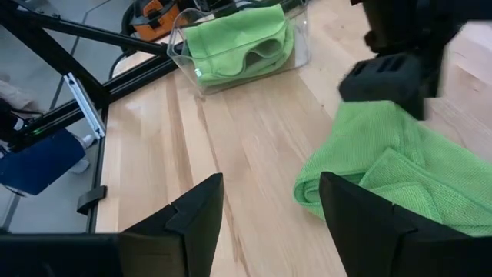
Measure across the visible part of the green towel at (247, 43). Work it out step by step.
Actual span ≈ 19.2 cm
Edges: (192, 57), (293, 32)
Span in the image = sqrt((293 - 192)^2 + (57 - 32)^2) = 104 px
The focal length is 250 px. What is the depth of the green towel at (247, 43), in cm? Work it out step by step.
Depth = focal length * actual span / span in the image = 250 * 19.2 / 104 = 46.2 cm
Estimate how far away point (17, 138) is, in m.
0.61
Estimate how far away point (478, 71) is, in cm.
33.5
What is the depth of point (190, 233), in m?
0.06
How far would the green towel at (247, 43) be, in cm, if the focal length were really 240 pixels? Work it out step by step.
Depth = focal length * actual span / span in the image = 240 * 19.2 / 104 = 44.3 cm
